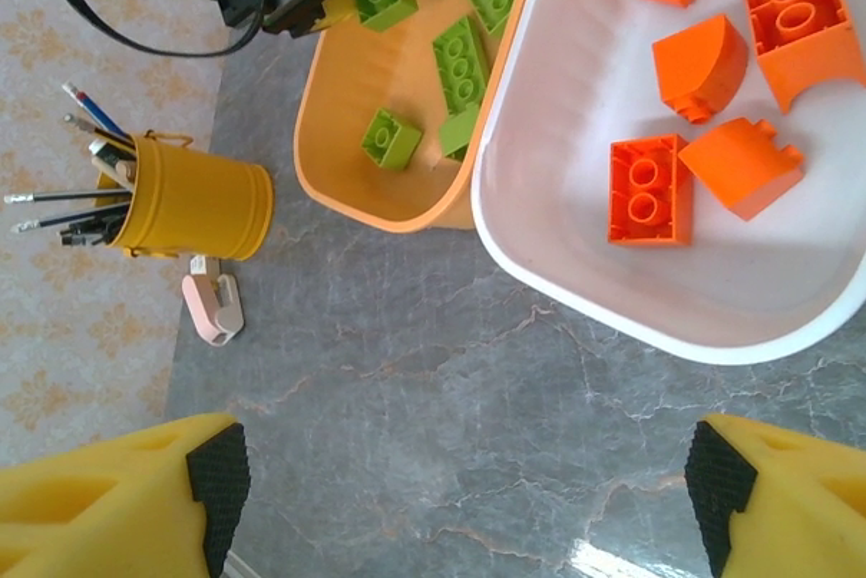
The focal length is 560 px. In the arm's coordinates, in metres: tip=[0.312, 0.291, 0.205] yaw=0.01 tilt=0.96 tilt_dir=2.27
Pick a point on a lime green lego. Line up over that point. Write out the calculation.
Lime green lego: at (390, 141)
Going straight down, the gripper lands at: (769, 391)
Offset right in the picture: about -0.202 m
Offset up in the picture: about 0.153 m
Picture right, in the arm's axes = (cos(yaw), sin(yaw)) = (cos(0.01), sin(0.01)) = (1.000, 0.010)
Picture up, in the arm's axes = (-sin(yaw), cos(yaw)) = (-0.010, 1.000)
Move = offset right * picture right + offset up * picture up = -0.202 * (1.000, 0.010) + 0.153 * (-0.010, 1.000) = (-0.204, 0.151) m
Goal = tip + move = (0.312, 0.291) + (-0.204, 0.151) = (0.108, 0.442) m
Length of the move = sqrt((-0.204)^2 + 0.151^2) = 0.254 m
Lined up to begin with (within 0.02 m)? 0.254 >= 0.02, so no
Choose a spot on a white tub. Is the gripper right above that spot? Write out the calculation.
White tub: at (760, 290)
Going straight down, the gripper lands at: (769, 391)
Offset right in the picture: about 0.002 m
Offset up in the picture: about 0.041 m
Picture right, in the arm's axes = (cos(yaw), sin(yaw)) = (cos(0.01), sin(0.01)) = (1.000, 0.010)
Picture up, in the arm's axes = (-sin(yaw), cos(yaw)) = (-0.010, 1.000)
Move = offset right * picture right + offset up * picture up = 0.002 * (1.000, 0.010) + 0.041 * (-0.010, 1.000) = (0.002, 0.041) m
Goal = tip + move = (0.312, 0.291) + (0.002, 0.041) = (0.314, 0.332) m
Length of the move = sqrt(0.002^2 + 0.041^2) = 0.041 m
Lined up (within 0.02 m)? 0.041 >= 0.02, so no
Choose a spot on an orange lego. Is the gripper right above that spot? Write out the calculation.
Orange lego: at (807, 46)
Going straight down, the gripper lands at: (769, 391)
Offset right in the picture: about 0.037 m
Offset up in the picture: about 0.124 m
Picture right, in the arm's axes = (cos(yaw), sin(yaw)) = (cos(0.01), sin(0.01)) = (1.000, 0.010)
Picture up, in the arm's axes = (-sin(yaw), cos(yaw)) = (-0.010, 1.000)
Move = offset right * picture right + offset up * picture up = 0.037 * (1.000, 0.010) + 0.124 * (-0.010, 1.000) = (0.036, 0.124) m
Goal = tip + move = (0.312, 0.291) + (0.036, 0.124) = (0.348, 0.415) m
Length of the move = sqrt(0.036^2 + 0.124^2) = 0.129 m
Lined up (within 0.02 m)? 0.129 >= 0.02, so no
